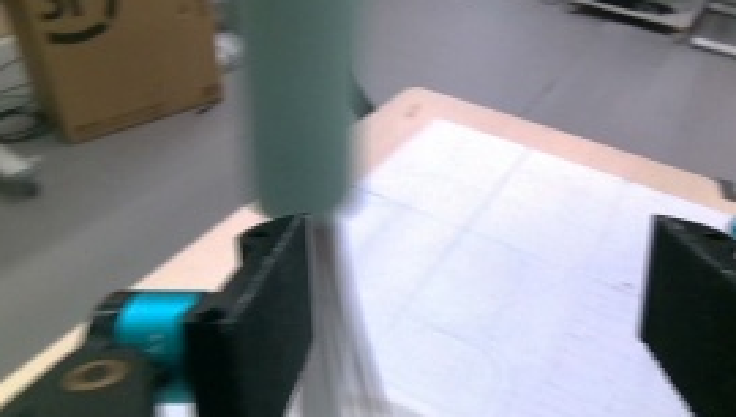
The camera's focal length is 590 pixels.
Question: depth of the spot at pixel x=4, y=273
Measure in m. A rough figure will do.
Answer: 1.4 m.

Question: For the spot at pixel x=497, y=44 and the spot at pixel x=115, y=252, which is farther from the camera?
Answer: It's the spot at pixel x=497, y=44.

Question: depth from camera for the spot at pixel x=562, y=42
Measure in m. A rough figure will do.
Answer: Roughly 2.8 m.

Question: How far does the camera sit from the spot at pixel x=541, y=320, in m? A rough figure will do.
Answer: The camera is 0.5 m from the spot at pixel x=541, y=320.

Question: What depth does the camera see the spot at pixel x=118, y=205 at, in m? A rough figure will do.
Answer: 1.7 m.

Question: Estimate the distance between the camera and the spot at pixel x=549, y=4. Measure in m. A rough figure will do.
Answer: The spot at pixel x=549, y=4 sits about 3.2 m away.

Question: What distance separates the spot at pixel x=541, y=320 from the spot at pixel x=497, y=44, in m? A rough figure will do.
Answer: Looks like 2.4 m.

Question: Roughly how far is the spot at pixel x=118, y=205 from the spot at pixel x=115, y=252 in the actual scene, in m? A rough figure will do.
Answer: approx 0.2 m

